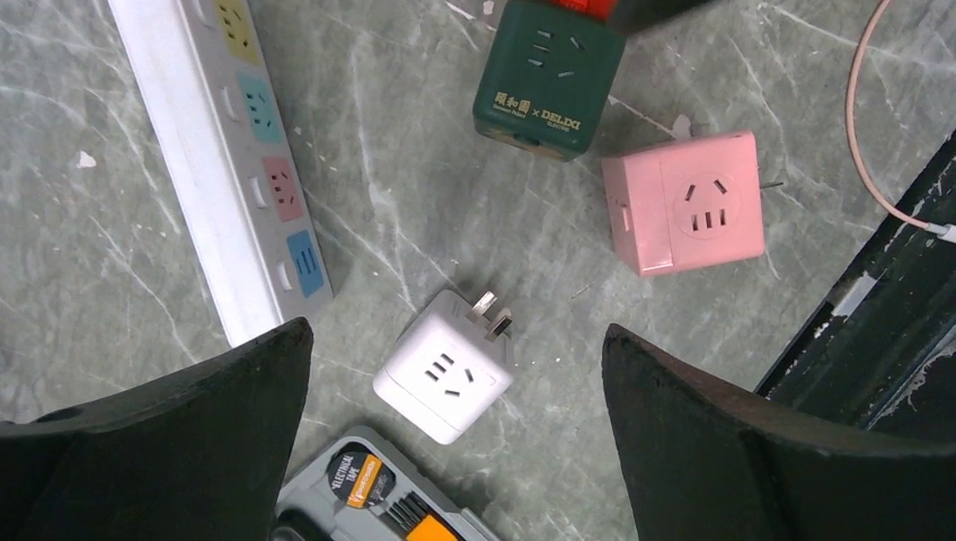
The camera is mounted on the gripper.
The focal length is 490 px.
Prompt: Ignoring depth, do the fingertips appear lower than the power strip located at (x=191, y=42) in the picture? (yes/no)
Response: Yes

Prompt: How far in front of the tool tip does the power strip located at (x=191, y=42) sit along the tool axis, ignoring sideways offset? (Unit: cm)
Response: 12.2 cm

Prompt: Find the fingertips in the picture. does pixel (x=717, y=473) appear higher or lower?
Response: Lower

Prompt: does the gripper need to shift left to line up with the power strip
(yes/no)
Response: Yes

